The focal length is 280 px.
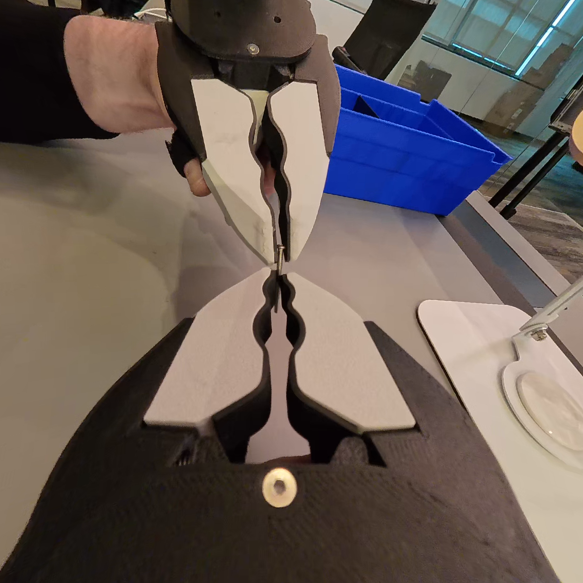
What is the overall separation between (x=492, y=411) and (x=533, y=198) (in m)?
4.34

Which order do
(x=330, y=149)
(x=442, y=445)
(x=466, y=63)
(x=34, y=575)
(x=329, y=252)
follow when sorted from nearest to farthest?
(x=34, y=575), (x=442, y=445), (x=330, y=149), (x=329, y=252), (x=466, y=63)

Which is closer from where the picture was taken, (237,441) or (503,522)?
(503,522)

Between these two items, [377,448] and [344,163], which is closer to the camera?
[377,448]

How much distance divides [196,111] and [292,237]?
73mm

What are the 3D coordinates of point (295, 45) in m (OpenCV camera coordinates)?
(0.001, -0.126, 0.144)

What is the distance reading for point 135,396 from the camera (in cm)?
6.8

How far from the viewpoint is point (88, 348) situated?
165 millimetres

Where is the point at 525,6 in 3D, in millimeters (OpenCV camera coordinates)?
(3229, -3969, 4072)

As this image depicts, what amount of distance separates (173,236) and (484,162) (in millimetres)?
391

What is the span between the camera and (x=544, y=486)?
0.20 meters

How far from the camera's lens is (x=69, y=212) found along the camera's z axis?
224 millimetres

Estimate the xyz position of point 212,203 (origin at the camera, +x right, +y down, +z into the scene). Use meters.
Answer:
(-0.084, -0.092, 0.291)

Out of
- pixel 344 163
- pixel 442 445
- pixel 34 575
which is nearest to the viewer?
pixel 34 575

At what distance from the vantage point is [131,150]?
303mm

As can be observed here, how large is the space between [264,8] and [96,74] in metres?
0.14

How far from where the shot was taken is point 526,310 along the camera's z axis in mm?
351

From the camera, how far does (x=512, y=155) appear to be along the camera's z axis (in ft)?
14.38

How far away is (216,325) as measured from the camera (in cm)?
9.2

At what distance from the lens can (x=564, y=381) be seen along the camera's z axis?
0.918ft

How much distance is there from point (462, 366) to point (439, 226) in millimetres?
245

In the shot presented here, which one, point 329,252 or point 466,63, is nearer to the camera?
point 329,252

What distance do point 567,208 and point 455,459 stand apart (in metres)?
4.95
